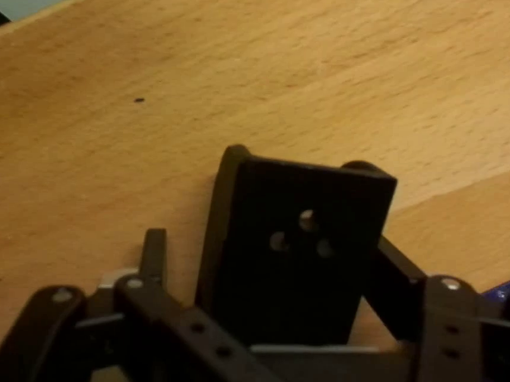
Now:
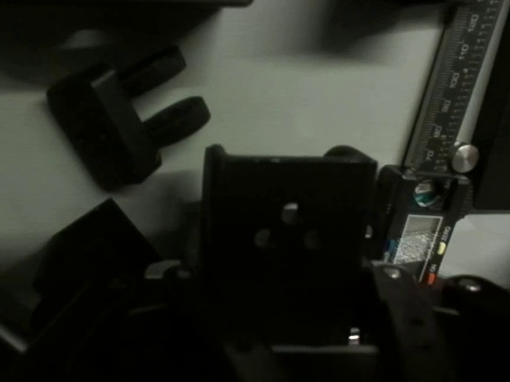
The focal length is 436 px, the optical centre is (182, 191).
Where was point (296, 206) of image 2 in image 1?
moved
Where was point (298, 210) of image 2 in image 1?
moved
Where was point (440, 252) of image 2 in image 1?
out of view
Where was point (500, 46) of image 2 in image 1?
out of view
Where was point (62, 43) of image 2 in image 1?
out of view
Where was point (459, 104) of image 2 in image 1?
out of view
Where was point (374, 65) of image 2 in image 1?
out of view
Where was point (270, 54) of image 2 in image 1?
out of view
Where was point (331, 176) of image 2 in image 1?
moved
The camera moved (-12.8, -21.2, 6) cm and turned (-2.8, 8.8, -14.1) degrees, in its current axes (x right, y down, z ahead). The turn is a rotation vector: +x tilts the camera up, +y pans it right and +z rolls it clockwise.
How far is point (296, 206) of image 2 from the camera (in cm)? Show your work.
In image 1: it moved, so can't triangulate
Estimated depth ≈ 12.0 cm
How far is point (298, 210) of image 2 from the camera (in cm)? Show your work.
In image 1: it moved, so can't triangulate
Estimated depth ≈ 12.0 cm
